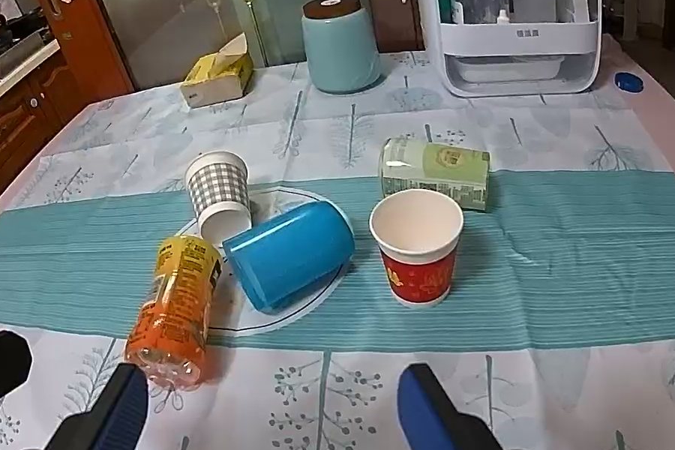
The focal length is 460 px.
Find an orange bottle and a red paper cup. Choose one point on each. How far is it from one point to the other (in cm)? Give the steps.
Orange bottle: pixel (168, 340), depth ≈ 33.0 cm
Red paper cup: pixel (414, 225), depth ≈ 34.1 cm
Gap in the image plane ≈ 20.5 cm
Depth gap = 34.1 - 33.0 = 1.1 cm
Distance = sqrt(gap in the image plane^2 + depth gap^2) = sqrt(20.5^2 + 1.1^2) = 20.5 cm
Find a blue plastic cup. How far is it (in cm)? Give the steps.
Pixel: (277, 259)
Edges: (275, 217), (310, 287)
Span in the image = sqrt((310 - 275)^2 + (287 - 217)^2) = 78 px
Real span ≈ 6.7 cm
Depth = focal length * real span / span in the image = 460 * 6.7 / 78 = 39.5 cm
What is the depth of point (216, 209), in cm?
43.9
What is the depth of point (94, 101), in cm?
97.0
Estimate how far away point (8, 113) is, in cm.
149.3
